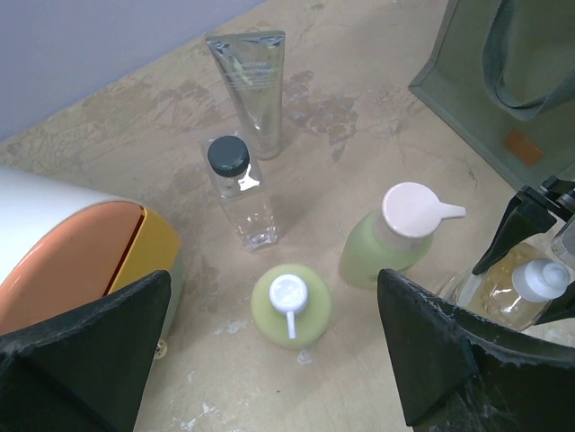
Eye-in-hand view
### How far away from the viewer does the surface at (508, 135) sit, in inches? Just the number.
18.4

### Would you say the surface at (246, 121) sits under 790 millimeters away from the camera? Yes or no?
Yes

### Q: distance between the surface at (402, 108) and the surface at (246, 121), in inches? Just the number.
9.8

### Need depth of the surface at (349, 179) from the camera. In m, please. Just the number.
0.491

